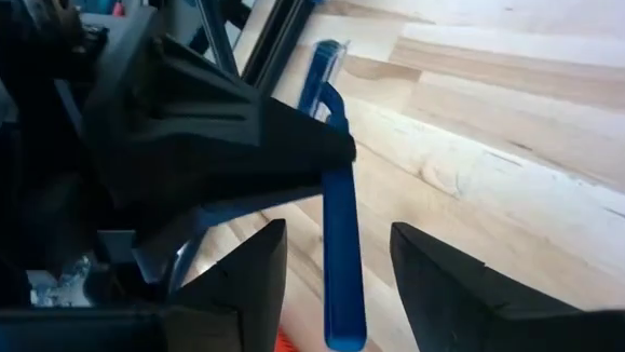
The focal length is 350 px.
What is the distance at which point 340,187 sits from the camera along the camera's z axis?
11.4 cm

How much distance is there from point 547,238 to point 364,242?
14.0 centimetres

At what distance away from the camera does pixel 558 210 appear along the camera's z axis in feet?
0.71

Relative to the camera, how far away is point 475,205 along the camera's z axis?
0.25m

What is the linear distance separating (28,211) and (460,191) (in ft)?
0.84

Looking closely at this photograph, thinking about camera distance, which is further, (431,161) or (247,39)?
(247,39)

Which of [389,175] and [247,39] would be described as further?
[247,39]

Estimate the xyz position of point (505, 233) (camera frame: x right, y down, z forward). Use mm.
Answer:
(130, 39, 235)

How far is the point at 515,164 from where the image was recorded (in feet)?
0.80

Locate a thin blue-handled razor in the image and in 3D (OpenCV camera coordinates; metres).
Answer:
(339, 246), at (0.008, 0.020, 0.102)

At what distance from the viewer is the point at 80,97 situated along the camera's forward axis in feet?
0.28

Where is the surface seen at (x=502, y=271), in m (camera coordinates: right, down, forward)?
(0.125, 0.063, 0.231)

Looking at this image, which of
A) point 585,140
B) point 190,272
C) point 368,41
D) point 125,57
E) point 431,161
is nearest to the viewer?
point 125,57

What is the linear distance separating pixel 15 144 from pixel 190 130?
43 millimetres

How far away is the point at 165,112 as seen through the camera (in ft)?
0.34

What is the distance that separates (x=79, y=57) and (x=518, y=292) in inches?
4.23

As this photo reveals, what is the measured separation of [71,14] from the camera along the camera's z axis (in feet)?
0.27

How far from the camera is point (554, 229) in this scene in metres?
0.22
